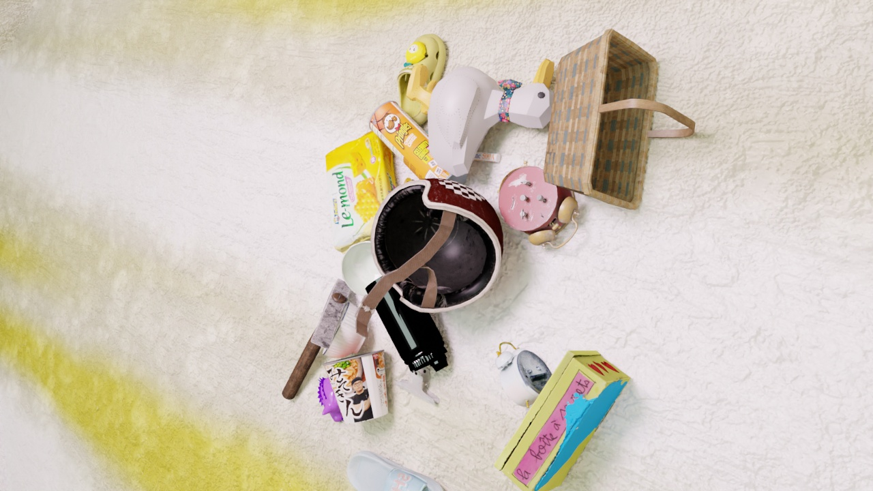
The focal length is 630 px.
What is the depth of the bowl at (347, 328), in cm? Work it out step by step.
Edge pixels: (359, 306), (333, 359)
Actual span across the line of sight ≈ 12.0 cm
Apparent span = sqrt((359 - 333)^2 + (359 - 306)^2) = 59 px
Distance = focal length * actual span / apparent span = 630 * 12.0 / 59 = 128.1 cm
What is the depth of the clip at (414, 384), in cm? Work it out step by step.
Edge pixels: (421, 369), (435, 405)
Actual span across the line of sight ≈ 7.4 cm
Apparent span = sqrt((435 - 421)^2 + (405 - 369)^2) = 39 px
Distance = focal length * actual span / apparent span = 630 * 7.4 / 39 = 119.5 cm
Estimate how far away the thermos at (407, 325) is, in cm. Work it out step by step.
Edge pixels: (390, 288), (434, 370)
Actual span across the line of sight ≈ 17.4 cm
Apparent span = sqrt((434 - 390)^2 + (370 - 288)^2) = 93 px
Distance = focal length * actual span / apparent span = 630 * 17.4 / 93 = 117.9 cm
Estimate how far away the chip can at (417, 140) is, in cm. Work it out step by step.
Edge pixels: (382, 104), (455, 179)
Actual span across the line of sight ≈ 20.3 cm
Apparent span = sqrt((455 - 382)^2 + (179 - 104)^2) = 105 px
Distance = focal length * actual span / apparent span = 630 * 20.3 / 105 = 121.8 cm
